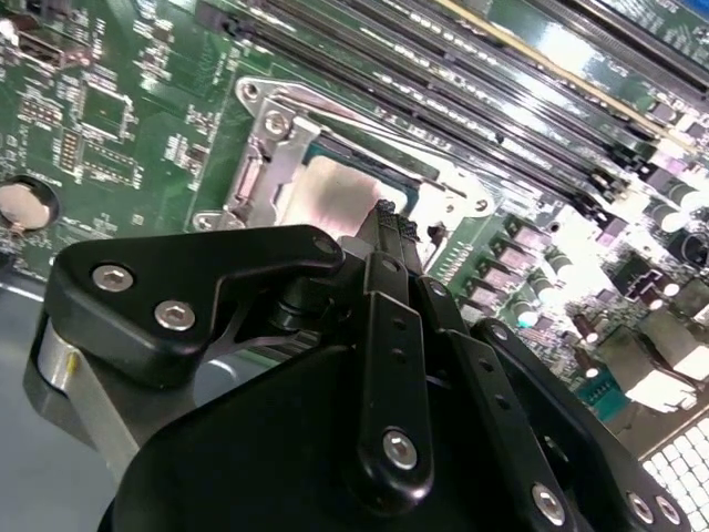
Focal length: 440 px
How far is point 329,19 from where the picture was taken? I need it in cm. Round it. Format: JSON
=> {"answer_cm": 14}
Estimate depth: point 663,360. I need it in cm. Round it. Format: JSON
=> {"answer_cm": 18}
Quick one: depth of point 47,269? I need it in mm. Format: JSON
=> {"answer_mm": 192}
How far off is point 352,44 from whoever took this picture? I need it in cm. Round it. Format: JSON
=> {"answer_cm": 14}
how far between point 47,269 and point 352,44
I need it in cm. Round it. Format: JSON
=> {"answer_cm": 16}
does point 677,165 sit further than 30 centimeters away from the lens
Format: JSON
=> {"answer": false}
